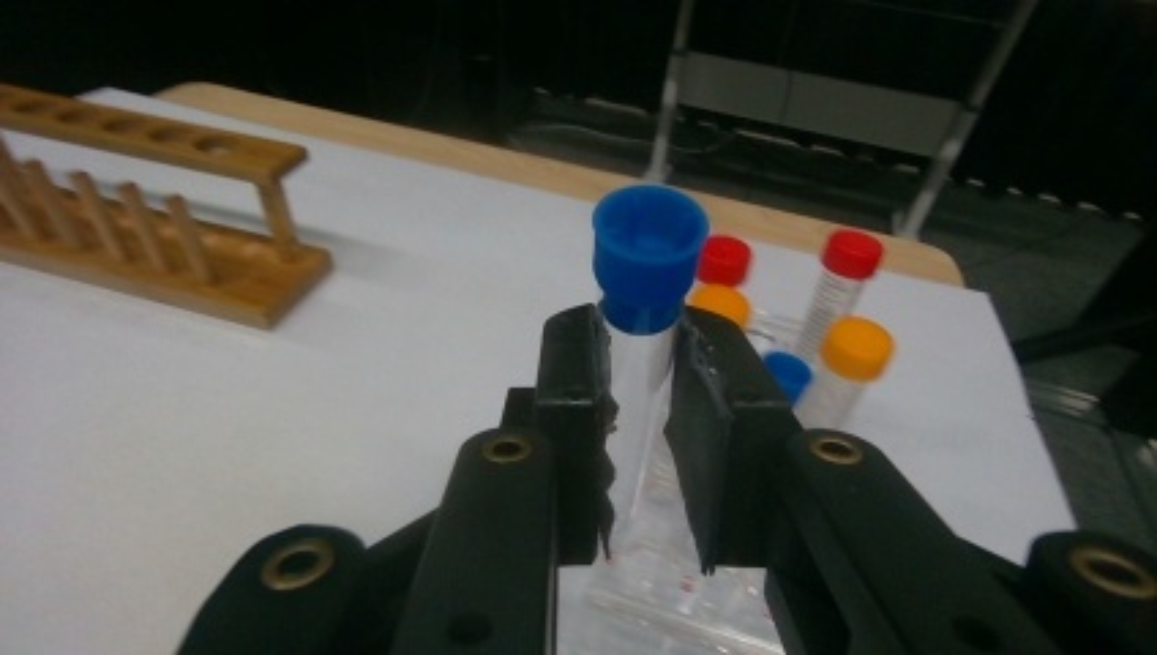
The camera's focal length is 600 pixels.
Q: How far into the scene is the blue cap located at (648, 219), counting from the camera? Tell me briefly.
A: The distance from the camera to the blue cap located at (648, 219) is 7.4 centimeters.
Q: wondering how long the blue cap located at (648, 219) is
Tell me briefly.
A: The actual length of the blue cap located at (648, 219) is close to 2.0 centimeters.
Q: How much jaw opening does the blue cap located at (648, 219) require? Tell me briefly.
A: Width-wise, the blue cap located at (648, 219) comes in at 1.3 centimeters.
